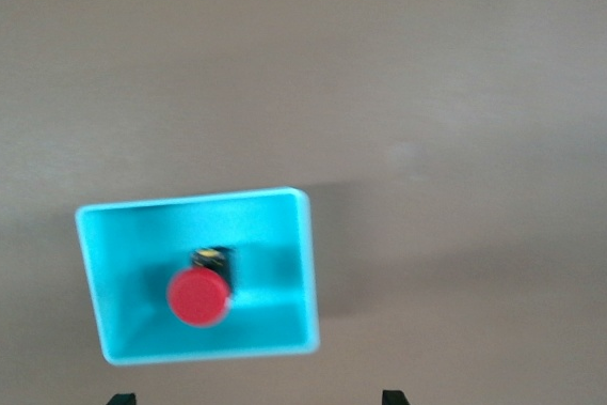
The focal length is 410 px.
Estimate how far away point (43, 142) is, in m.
0.317
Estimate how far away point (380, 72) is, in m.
0.302
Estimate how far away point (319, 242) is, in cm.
32.9
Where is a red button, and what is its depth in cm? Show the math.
Pixel: (197, 294)
Edges: (168, 297), (228, 297)
Span in pixels = 228 - 168 = 60 px
Actual span ≈ 3.7 cm
Depth = focal length × actual span / span in pixels = 410 × 3.7 / 60 = 25.3 cm
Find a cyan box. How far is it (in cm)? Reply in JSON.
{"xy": [137, 243], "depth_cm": 32.7}
